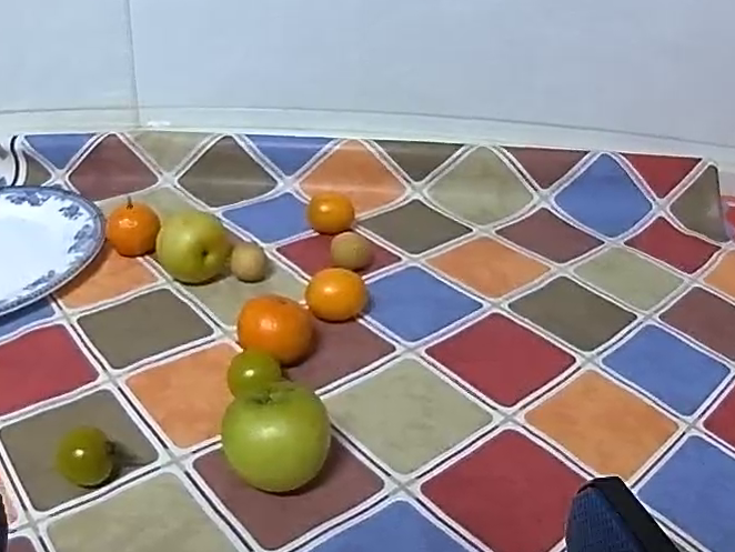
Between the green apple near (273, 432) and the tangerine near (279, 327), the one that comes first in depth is the green apple.
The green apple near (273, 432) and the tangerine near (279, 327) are 0.09 metres apart.
